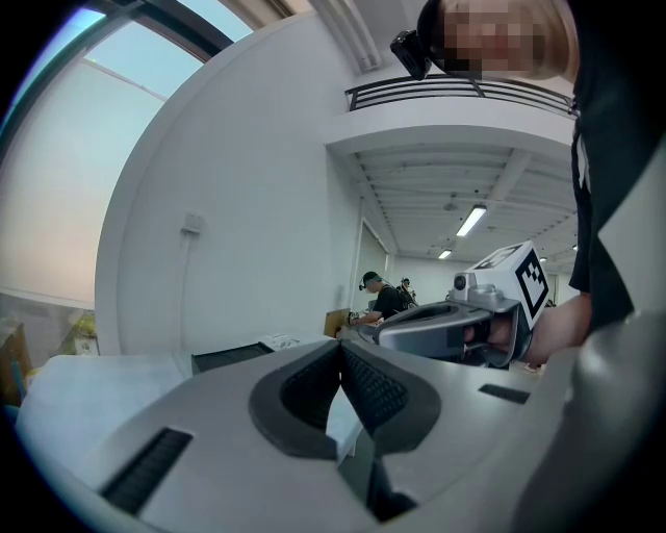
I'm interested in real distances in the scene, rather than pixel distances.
Please compute the straight-line distance between the spot at (392, 369) and the spot at (236, 211). Roughly is fine. Answer: approx. 0.9 m
What's the distance to the spot at (285, 229) from the camera position? Roughly is fine. Answer: approx. 1.1 m
The spot at (392, 369) and the spot at (392, 220): which is further from the camera? Answer: the spot at (392, 220)
Give me the range from the camera to the spot at (236, 211). Roughly is fine. Answer: approx. 0.7 m
How far does the camera sit from the spot at (376, 210)? Roughly is fine. Answer: approx. 2.7 m
Report the depth value at the spot at (372, 151). Roughly is fine. Answer: approx. 1.6 m
Are the camera and the spot at (327, 208) less than 2 m apart? Answer: yes
